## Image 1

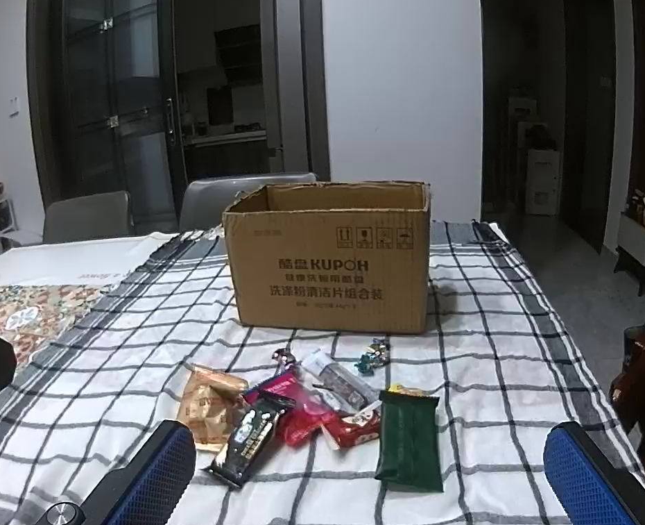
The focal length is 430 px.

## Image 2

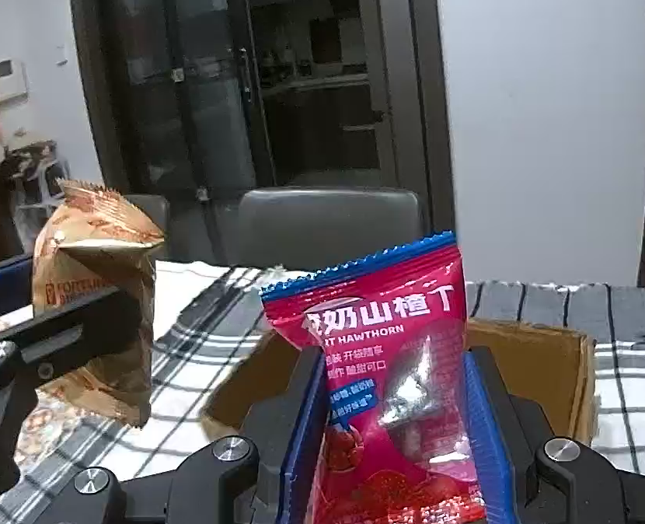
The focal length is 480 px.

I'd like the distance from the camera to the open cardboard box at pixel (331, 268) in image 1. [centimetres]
47 cm
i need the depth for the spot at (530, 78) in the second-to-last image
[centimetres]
339 cm
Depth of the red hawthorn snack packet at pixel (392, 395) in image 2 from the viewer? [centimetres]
11 cm
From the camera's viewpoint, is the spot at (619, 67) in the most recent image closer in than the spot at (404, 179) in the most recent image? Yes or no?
yes
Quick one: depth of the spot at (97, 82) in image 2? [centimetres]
186 cm
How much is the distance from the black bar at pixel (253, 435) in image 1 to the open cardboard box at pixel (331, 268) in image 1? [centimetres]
21 cm
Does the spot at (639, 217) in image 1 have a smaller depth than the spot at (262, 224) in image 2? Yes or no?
no
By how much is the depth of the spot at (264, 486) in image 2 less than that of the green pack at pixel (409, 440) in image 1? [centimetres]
23 cm
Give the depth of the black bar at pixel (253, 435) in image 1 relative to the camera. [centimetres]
33 cm
